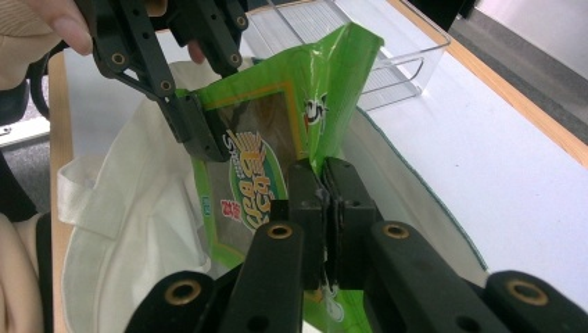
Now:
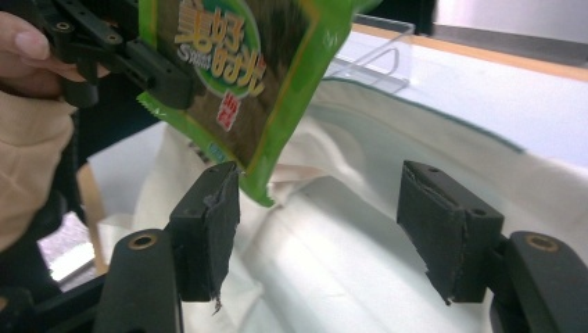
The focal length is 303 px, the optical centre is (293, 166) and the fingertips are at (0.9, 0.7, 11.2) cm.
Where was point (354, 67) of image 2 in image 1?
[387, 63]
